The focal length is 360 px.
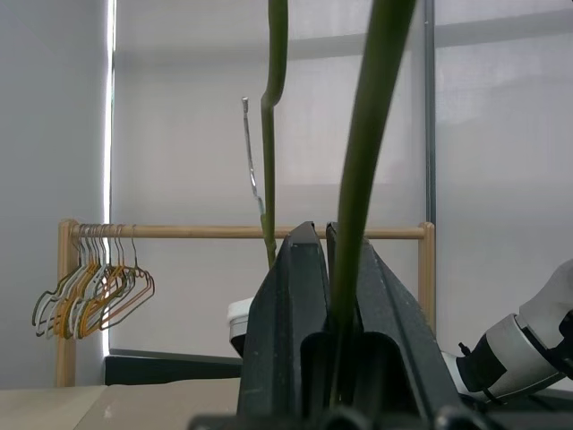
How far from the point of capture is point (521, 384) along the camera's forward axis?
32.2 cm

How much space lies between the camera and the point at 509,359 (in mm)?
323

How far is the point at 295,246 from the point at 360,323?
24mm

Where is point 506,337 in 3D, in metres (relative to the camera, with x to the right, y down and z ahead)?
(0.211, 0.117, 0.331)

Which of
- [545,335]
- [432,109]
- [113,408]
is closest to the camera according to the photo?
[545,335]

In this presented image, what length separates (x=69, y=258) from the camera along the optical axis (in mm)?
708

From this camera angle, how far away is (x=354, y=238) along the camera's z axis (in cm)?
6.2

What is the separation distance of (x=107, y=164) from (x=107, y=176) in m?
0.047

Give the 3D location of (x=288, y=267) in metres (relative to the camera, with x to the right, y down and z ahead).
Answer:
(0.001, 0.011, 0.074)

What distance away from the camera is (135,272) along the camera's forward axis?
2.643 ft

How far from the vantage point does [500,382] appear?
0.330 meters

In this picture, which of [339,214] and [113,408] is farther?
[113,408]

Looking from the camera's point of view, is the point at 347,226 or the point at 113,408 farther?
the point at 113,408

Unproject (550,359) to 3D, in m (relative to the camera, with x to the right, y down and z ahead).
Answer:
(0.234, 0.127, 0.305)

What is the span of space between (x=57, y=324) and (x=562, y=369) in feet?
2.286

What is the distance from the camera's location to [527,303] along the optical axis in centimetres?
33.5

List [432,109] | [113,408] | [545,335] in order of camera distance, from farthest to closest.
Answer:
[432,109] → [113,408] → [545,335]

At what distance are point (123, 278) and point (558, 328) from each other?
752mm

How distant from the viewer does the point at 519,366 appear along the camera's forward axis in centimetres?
31.8

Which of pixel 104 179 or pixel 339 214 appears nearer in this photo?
pixel 339 214

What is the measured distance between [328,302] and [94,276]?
2.457ft

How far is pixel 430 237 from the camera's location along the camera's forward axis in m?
0.731
